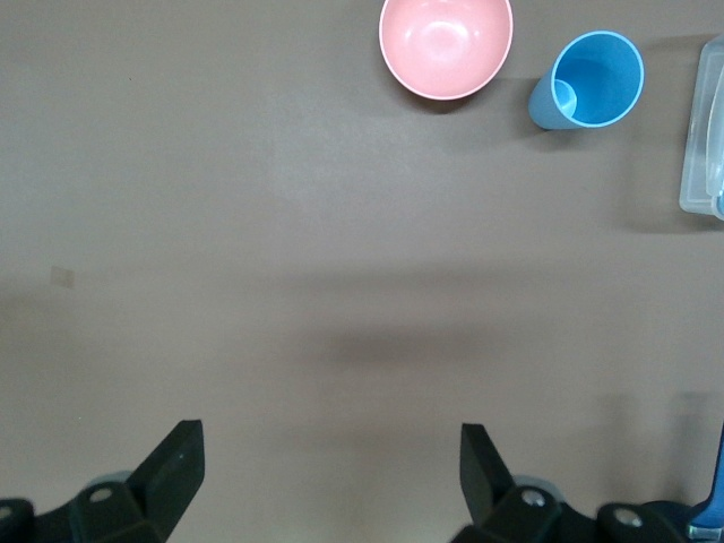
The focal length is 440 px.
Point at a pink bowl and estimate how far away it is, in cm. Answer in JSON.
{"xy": [444, 46], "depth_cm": 48.1}
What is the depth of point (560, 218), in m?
0.52
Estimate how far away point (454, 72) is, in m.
0.48
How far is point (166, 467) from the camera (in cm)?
12.1
